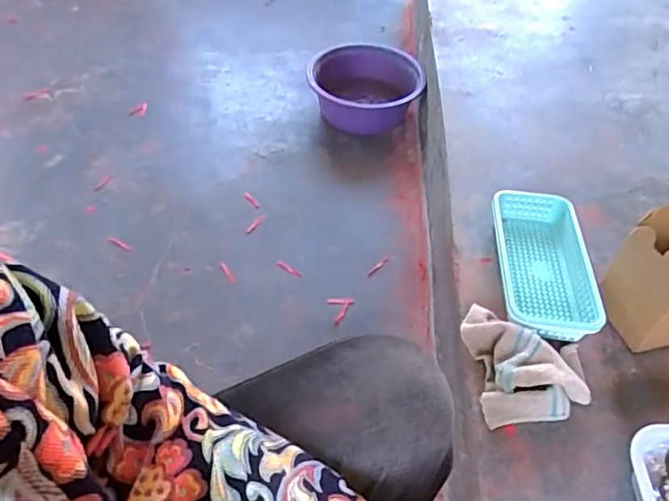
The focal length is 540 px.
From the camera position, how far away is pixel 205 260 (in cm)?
108.7

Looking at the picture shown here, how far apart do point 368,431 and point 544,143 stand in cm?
85.4

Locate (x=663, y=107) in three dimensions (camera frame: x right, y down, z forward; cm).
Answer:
(70.1, -30.5, 116.0)

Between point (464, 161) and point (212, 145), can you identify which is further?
point (212, 145)

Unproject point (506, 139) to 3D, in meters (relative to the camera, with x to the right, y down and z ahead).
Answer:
(0.344, -0.222, 1.090)

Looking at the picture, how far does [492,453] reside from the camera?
676mm

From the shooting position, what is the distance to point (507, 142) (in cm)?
108.3

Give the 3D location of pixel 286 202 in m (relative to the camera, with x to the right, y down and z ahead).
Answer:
(-0.104, -0.104, 1.175)

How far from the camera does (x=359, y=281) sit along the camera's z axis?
1.053 m

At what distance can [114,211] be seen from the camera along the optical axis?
3.827ft

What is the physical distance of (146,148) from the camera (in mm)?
1315

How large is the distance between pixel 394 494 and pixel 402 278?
663mm

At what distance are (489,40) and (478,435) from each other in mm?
977

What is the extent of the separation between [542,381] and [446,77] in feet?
2.493

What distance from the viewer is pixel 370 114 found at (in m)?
1.298

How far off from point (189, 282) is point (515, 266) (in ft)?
1.971

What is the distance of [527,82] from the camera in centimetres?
121.1

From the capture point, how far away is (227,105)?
1.419m

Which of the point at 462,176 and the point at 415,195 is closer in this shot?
the point at 462,176

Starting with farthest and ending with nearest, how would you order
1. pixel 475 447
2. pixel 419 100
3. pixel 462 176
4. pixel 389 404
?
pixel 419 100 → pixel 462 176 → pixel 475 447 → pixel 389 404

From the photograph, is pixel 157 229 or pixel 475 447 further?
pixel 157 229

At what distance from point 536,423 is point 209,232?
728mm

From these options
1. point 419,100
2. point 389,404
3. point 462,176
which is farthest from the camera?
point 419,100
